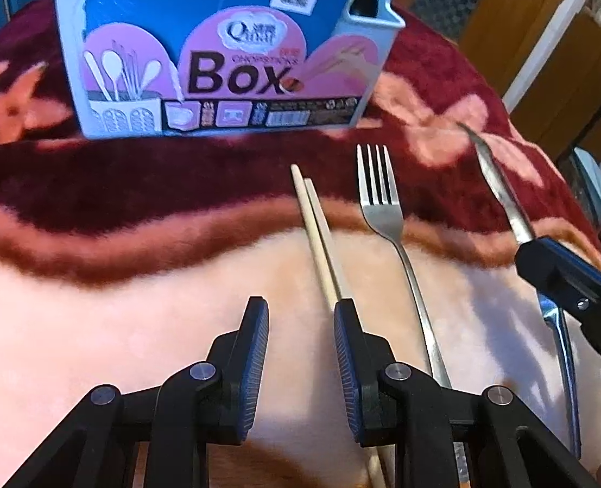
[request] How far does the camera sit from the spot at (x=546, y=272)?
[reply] Roughly 11.2 cm
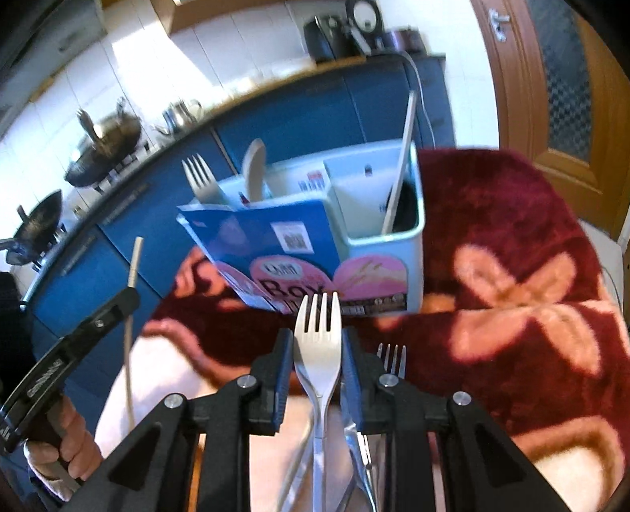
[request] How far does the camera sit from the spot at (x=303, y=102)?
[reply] Roughly 63.1 cm
